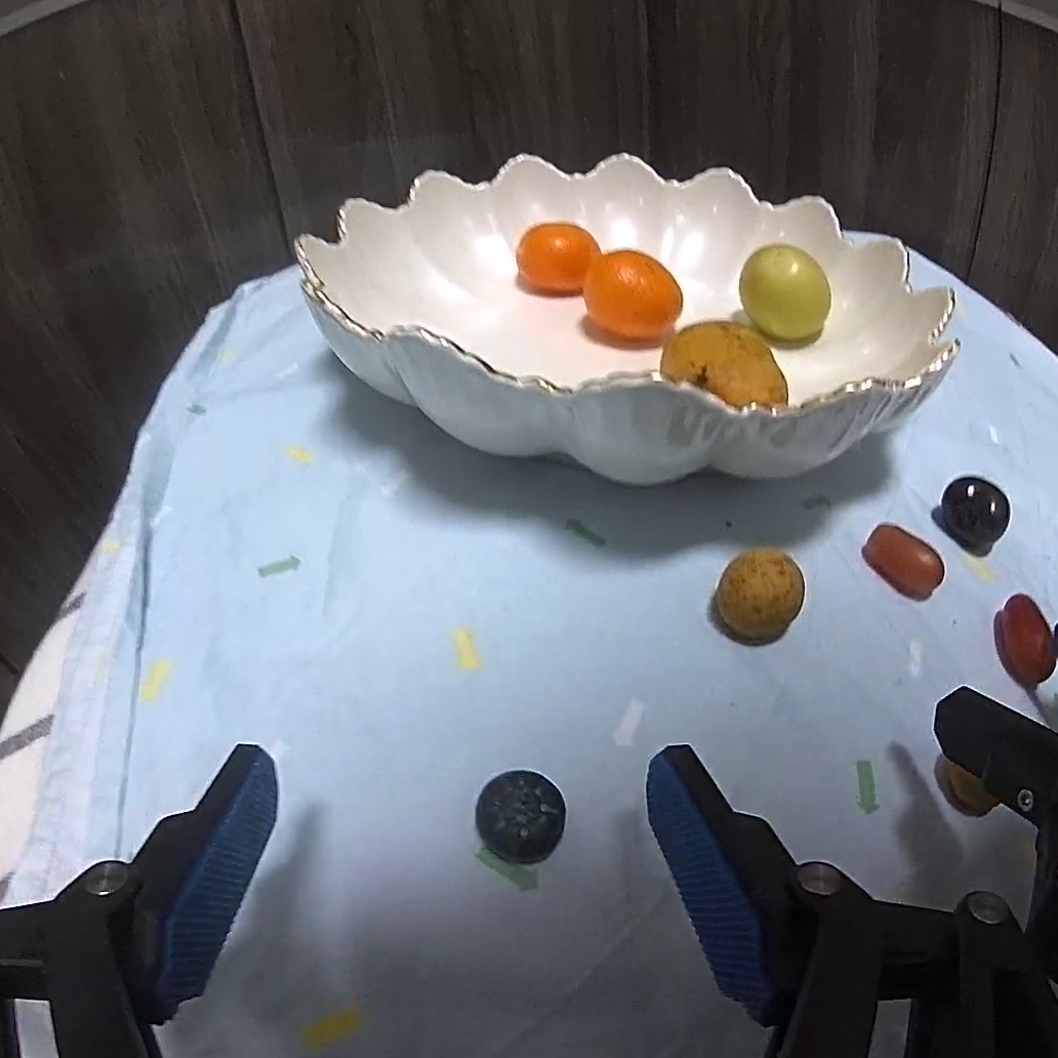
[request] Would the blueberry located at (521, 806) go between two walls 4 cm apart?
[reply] Yes
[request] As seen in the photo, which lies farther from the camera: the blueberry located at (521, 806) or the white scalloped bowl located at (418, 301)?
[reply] My answer is the white scalloped bowl.
